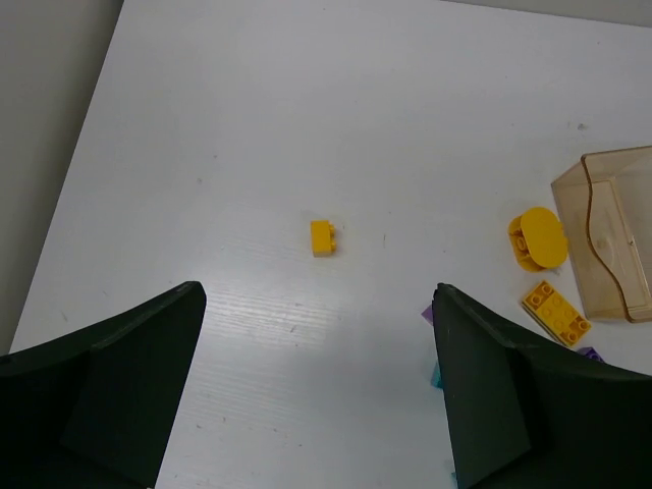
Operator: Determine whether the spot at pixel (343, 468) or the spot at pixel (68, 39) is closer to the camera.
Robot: spot at pixel (343, 468)
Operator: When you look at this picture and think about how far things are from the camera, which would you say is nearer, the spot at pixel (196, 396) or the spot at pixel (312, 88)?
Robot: spot at pixel (196, 396)
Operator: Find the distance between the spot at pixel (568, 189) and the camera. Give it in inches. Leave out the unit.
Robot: 16.7
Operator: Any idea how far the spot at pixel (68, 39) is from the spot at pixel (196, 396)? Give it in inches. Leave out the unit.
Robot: 17.0
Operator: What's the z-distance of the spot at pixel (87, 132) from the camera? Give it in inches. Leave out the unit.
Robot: 18.2
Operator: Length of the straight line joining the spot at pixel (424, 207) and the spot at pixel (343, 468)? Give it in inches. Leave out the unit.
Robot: 10.9
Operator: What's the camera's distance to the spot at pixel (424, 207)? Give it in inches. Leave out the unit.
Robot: 17.1
